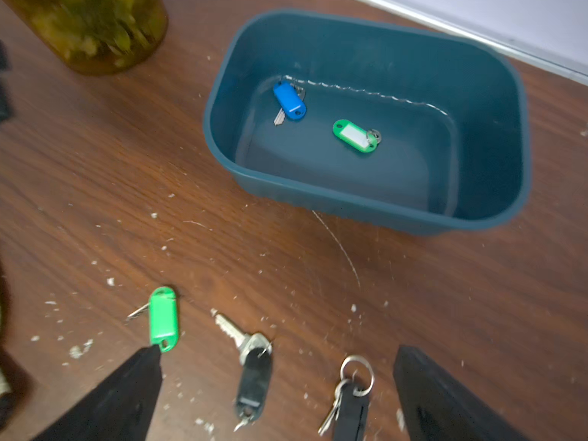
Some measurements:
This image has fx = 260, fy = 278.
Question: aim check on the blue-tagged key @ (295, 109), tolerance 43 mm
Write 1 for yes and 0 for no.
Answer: 0

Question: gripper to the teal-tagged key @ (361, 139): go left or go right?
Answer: Right

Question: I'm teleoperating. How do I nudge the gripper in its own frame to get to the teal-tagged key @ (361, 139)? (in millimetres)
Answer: 97 mm right, 36 mm up, 209 mm forward

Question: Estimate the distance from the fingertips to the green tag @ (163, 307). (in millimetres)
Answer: Around 159 mm

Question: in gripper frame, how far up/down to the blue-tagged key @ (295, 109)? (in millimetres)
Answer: 60 mm up

